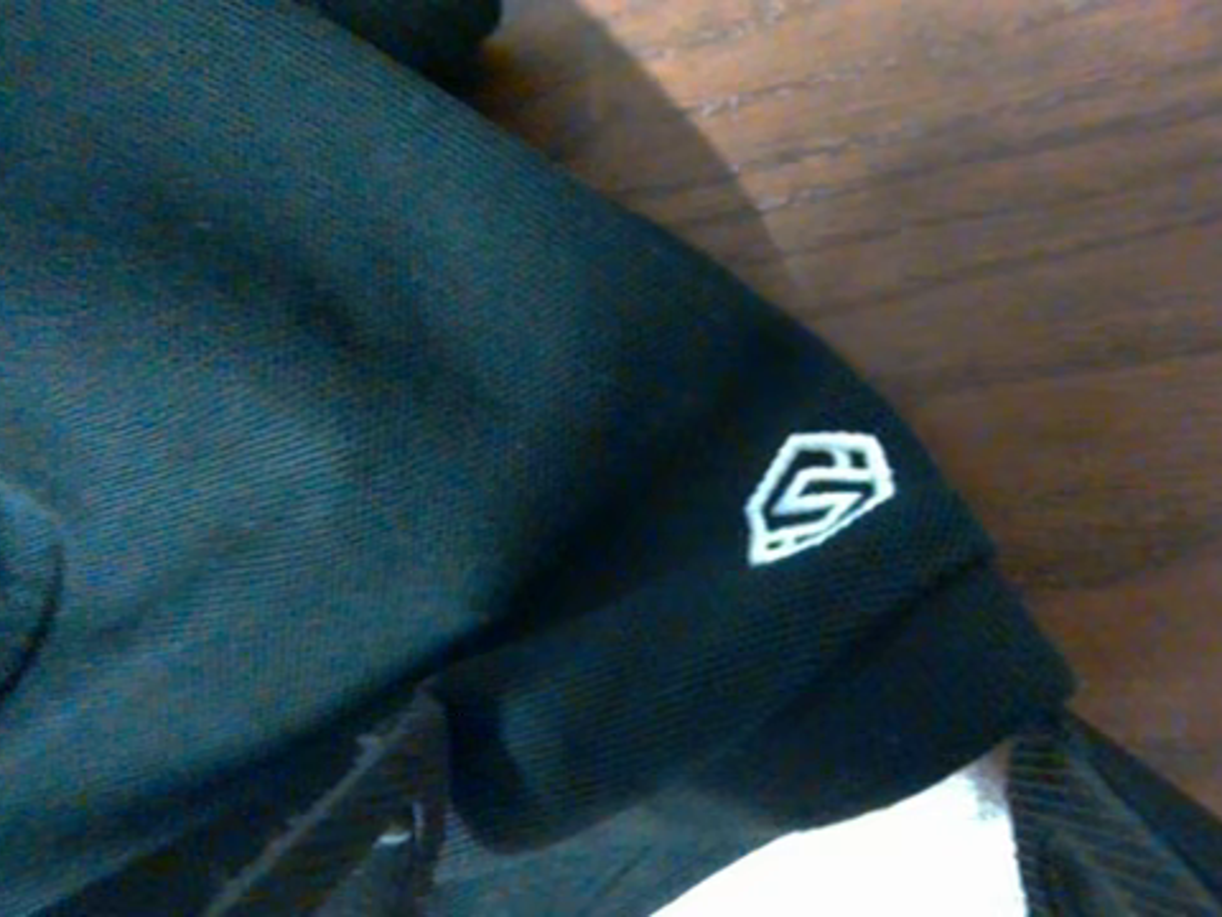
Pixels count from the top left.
### Is the white logo's pixel x-coordinate less than half the image width?
A. no B. yes
A. no

### For someone behind the camera facing the same way, is the white logo on their right-hand side?
A. yes B. no
A. yes

### If the two vertical halves of the frame changed places, would the part of the garment at (x=385, y=444) be found to the right of the centre line?
A. yes B. no
A. yes

